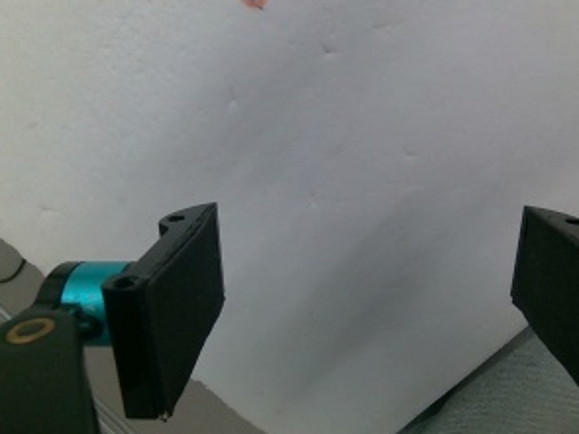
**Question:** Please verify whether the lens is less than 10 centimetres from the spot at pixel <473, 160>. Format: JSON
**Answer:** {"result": false}

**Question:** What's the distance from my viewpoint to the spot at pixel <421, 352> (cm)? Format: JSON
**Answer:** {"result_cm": 16.3}

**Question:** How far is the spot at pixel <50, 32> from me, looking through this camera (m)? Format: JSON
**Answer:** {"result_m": 0.161}

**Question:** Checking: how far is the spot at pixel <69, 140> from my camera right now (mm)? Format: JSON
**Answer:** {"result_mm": 169}

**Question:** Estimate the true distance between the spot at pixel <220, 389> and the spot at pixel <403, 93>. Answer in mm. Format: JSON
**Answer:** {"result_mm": 139}

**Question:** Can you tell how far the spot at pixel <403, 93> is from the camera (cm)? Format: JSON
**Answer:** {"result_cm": 14.1}

